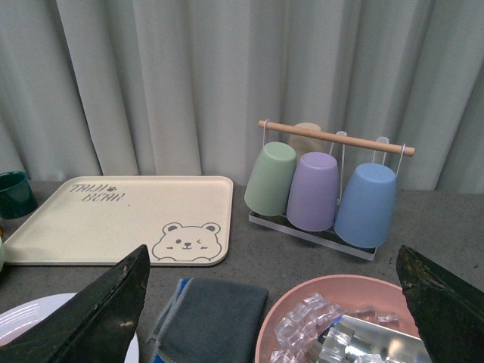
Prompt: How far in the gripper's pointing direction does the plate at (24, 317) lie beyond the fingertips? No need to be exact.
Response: Still 7 inches.

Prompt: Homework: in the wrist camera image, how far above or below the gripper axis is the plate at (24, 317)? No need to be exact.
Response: Go 11 inches down.

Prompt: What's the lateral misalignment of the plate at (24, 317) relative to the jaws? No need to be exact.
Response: 11 inches to the left, approximately.

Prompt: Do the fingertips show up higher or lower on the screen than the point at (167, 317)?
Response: The fingertips are higher in the image.

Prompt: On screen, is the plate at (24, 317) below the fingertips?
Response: Yes.

